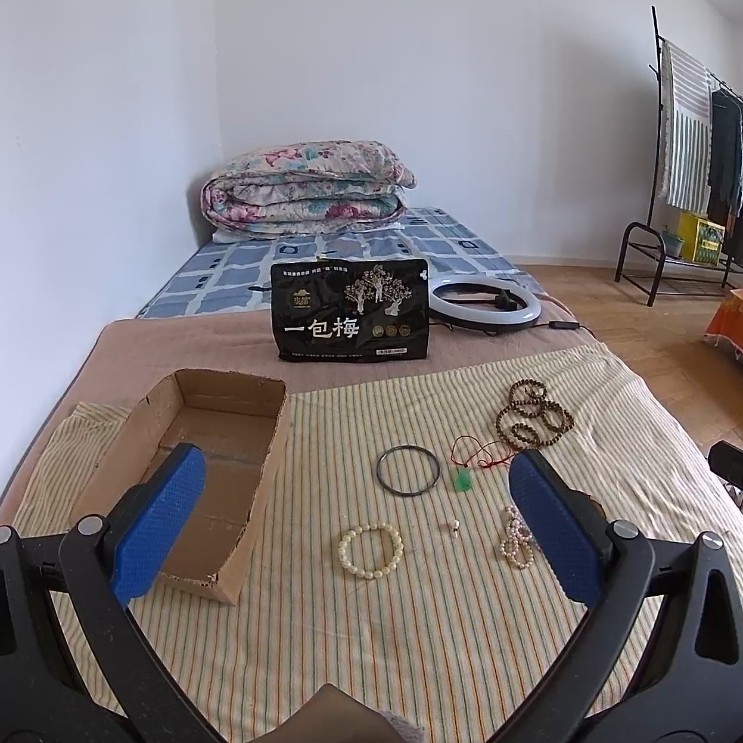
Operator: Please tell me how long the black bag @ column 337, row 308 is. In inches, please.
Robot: At its longest, the black bag @ column 337, row 308 measures roughly 9.2 inches.
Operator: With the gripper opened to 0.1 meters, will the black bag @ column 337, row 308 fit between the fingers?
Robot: no
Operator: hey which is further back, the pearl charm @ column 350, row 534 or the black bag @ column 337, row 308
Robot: Looking at the pearl charm @ column 350, row 534 and the black bag @ column 337, row 308, the one further back is the black bag.
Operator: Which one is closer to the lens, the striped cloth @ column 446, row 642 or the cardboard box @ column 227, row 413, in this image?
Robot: Of the striped cloth @ column 446, row 642 and the cardboard box @ column 227, row 413, the one in front from the camera's view is the striped cloth.
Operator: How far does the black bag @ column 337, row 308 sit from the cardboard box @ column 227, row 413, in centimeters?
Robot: The Euclidean distance from the cardboard box @ column 227, row 413 to the black bag @ column 337, row 308 measures 22.2 centimeters.
